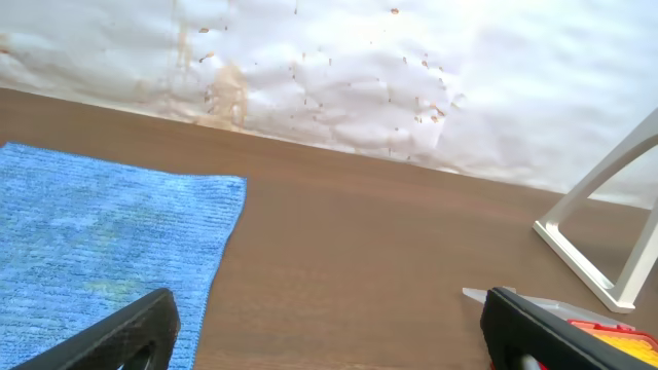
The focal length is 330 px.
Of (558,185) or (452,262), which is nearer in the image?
(452,262)

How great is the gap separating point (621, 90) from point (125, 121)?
2.856ft

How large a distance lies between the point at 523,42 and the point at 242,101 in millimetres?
489

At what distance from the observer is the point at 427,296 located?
0.35 meters

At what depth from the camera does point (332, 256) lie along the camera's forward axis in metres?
0.37

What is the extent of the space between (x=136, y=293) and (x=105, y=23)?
464 mm

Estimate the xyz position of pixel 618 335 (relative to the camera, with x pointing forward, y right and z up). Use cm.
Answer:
(27.5, 24.6, -12.4)

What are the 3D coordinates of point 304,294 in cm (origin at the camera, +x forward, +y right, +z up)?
(31.8, -1.6, -10.4)

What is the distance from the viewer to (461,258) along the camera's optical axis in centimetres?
42.0

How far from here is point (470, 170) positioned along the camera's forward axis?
0.66 m

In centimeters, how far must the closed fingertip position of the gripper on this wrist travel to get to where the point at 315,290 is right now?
23.8

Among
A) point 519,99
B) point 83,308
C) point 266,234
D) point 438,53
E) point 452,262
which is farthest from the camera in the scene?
point 519,99

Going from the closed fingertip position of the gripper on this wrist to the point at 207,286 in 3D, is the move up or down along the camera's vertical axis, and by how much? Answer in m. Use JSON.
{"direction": "down", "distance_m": 0.054}

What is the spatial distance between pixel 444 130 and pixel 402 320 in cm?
41.1

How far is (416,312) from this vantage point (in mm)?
327

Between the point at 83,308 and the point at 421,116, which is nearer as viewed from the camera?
the point at 83,308

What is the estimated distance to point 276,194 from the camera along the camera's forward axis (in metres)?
0.46

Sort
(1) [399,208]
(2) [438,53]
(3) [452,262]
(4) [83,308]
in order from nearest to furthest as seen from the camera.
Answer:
1. (4) [83,308]
2. (3) [452,262]
3. (1) [399,208]
4. (2) [438,53]

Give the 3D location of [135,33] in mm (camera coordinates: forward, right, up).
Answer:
(529, -299, 244)

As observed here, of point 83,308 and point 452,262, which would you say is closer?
point 83,308

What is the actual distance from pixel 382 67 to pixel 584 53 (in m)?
0.35

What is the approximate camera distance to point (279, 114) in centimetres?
59.6

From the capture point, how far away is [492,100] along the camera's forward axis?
59.7 cm

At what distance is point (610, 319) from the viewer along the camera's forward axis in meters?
0.38

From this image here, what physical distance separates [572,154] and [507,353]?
0.74 m

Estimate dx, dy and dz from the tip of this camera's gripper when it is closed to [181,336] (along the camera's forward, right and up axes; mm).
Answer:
(158, -108, -80)

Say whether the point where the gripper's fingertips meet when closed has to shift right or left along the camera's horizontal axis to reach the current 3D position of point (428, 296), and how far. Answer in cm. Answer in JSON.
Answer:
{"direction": "right", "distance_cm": 11.2}
